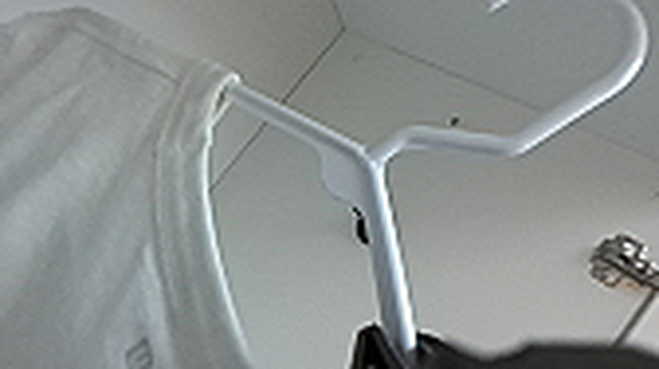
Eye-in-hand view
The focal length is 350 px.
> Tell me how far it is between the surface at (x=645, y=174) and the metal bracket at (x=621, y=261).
90 millimeters
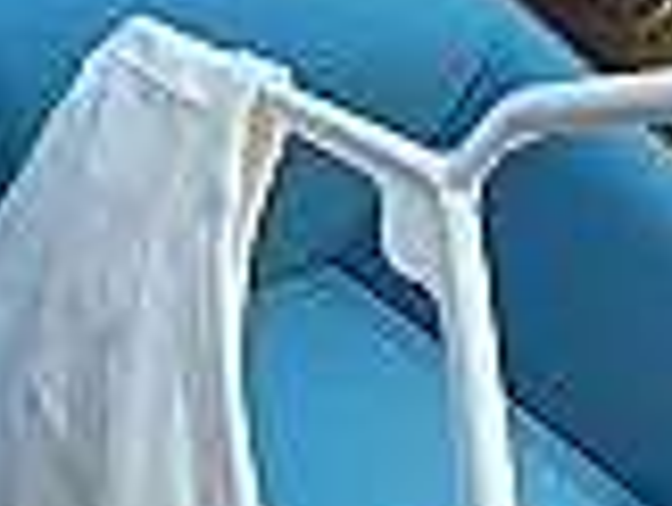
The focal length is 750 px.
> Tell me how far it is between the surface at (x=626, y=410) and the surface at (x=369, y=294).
354 millimeters
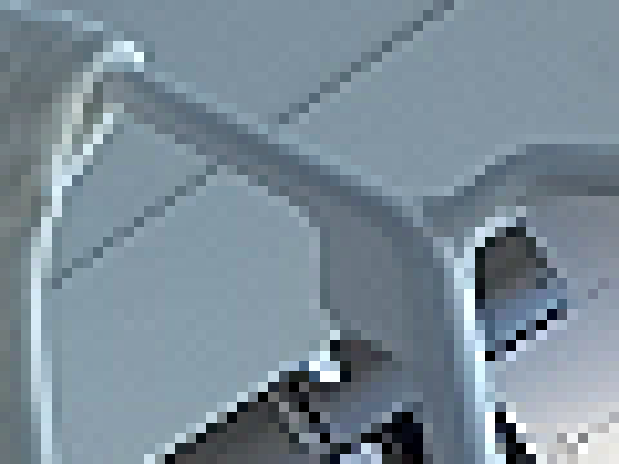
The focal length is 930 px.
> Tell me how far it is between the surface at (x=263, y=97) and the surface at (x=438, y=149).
86 millimeters
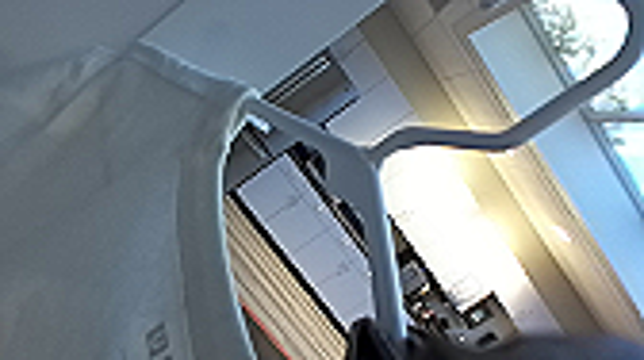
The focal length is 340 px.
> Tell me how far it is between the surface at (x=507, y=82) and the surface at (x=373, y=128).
1306 millimeters
